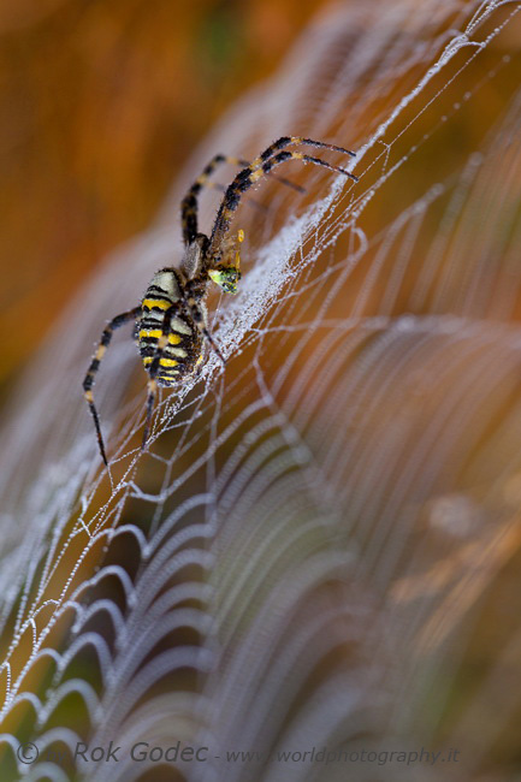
Input: depth from camera for the spider @ <191, 280>
[cm]
Output: 10.6
